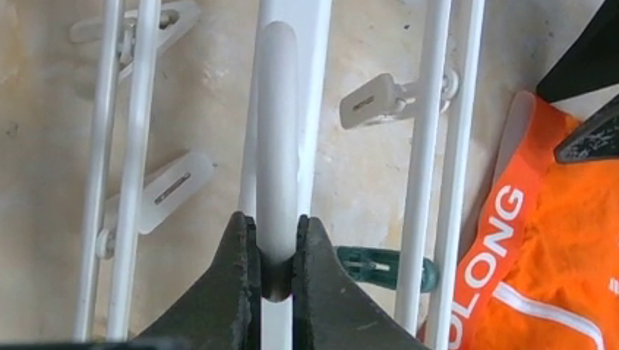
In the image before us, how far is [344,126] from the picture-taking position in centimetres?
30.4

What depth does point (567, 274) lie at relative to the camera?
37.3cm

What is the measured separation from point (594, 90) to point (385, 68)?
0.131 meters

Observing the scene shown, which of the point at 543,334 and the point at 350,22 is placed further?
the point at 543,334

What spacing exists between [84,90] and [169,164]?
0.047 m

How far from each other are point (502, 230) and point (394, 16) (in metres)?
0.130

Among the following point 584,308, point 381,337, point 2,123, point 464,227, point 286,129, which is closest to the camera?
point 381,337

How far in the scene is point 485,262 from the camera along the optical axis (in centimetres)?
34.6

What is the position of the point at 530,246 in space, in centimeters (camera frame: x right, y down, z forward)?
(12.4, 4.0, 36.3)

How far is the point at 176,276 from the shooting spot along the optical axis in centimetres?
27.3

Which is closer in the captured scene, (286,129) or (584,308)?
(286,129)

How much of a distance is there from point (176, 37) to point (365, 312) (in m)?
0.210

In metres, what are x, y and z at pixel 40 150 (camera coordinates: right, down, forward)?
(-0.107, -0.010, 0.246)

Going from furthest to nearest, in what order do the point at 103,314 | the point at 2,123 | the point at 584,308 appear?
1. the point at 584,308
2. the point at 103,314
3. the point at 2,123

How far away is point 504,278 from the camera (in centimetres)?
35.5

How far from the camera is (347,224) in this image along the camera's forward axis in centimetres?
31.6

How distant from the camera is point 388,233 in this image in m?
0.328

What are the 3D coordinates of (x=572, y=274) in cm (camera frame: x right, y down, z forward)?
(15.2, 5.7, 37.5)

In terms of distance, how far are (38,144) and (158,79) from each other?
2.22 inches

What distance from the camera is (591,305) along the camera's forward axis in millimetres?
382

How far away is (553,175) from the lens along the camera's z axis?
14.69 inches

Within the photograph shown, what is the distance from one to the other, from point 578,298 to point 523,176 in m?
0.081

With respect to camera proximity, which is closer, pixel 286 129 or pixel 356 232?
pixel 286 129
